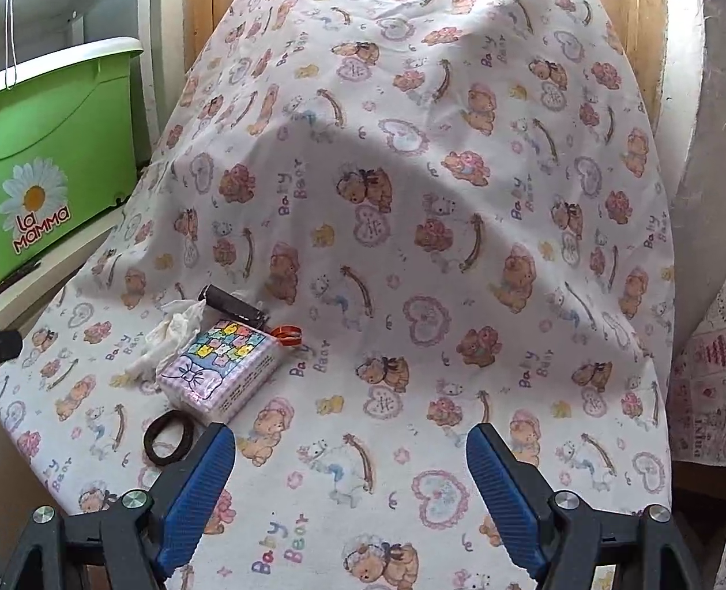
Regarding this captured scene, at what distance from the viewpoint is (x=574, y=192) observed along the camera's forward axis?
23.6 cm

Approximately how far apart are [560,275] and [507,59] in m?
0.179

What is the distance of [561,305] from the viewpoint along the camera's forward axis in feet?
0.672

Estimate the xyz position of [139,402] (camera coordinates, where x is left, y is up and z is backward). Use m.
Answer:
(0.158, -0.072, -0.206)

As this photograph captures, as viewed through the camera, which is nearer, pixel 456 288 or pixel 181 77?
pixel 456 288

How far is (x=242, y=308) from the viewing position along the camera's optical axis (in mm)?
241

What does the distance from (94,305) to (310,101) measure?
0.283 meters

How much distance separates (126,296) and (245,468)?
224 millimetres

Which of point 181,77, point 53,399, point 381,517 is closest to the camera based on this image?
point 381,517

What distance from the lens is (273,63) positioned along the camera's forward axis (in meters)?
0.240

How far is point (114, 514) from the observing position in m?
0.054

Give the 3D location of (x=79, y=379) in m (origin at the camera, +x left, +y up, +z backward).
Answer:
(0.231, -0.062, -0.214)

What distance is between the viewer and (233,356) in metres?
0.209

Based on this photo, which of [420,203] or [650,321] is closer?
[420,203]

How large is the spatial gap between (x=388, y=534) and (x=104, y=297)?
1.097 feet

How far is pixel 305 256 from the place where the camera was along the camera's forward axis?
245 millimetres

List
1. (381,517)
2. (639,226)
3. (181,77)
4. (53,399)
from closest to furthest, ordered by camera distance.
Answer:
(381,517)
(53,399)
(639,226)
(181,77)

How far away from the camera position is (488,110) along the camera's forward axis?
223 millimetres

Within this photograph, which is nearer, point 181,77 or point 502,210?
point 502,210

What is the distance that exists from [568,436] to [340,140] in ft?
0.799

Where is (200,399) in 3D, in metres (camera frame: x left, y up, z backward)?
(0.093, -0.058, -0.181)

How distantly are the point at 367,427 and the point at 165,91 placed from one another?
1.756 ft

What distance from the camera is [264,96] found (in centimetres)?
23.9
